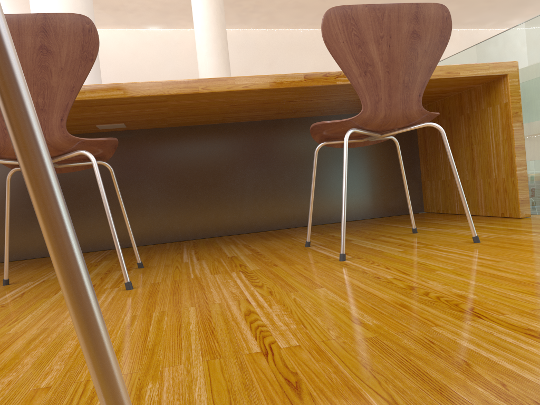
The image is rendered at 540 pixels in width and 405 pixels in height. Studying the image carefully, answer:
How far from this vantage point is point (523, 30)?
185 cm

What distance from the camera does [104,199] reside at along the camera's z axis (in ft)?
3.85

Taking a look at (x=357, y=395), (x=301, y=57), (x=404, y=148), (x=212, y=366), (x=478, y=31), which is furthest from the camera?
(x=478, y=31)

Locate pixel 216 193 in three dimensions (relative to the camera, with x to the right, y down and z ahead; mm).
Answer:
(-265, -46, 2314)

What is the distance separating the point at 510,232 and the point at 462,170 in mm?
715

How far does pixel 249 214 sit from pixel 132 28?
6290mm

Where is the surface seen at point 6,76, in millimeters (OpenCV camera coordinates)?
(-101, -48, 179)

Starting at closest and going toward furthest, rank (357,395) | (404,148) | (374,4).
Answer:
(357,395) < (374,4) < (404,148)

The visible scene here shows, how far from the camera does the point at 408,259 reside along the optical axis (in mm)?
1191

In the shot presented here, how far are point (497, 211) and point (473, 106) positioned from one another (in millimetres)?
462

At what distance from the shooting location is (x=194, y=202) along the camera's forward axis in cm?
229

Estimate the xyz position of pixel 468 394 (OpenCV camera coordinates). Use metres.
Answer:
(0.19, 0.19, 0.45)

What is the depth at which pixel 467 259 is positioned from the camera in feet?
3.66

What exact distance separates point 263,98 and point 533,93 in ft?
3.48

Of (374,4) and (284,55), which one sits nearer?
(374,4)

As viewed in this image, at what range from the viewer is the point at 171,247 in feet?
6.80

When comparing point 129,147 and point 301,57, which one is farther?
point 301,57

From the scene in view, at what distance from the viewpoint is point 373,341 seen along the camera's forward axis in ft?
2.05

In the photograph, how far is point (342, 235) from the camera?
1.28 m

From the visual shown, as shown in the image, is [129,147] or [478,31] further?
[478,31]

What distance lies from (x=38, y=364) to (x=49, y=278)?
900 mm

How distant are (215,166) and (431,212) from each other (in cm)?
116

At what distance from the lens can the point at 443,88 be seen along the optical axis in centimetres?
197
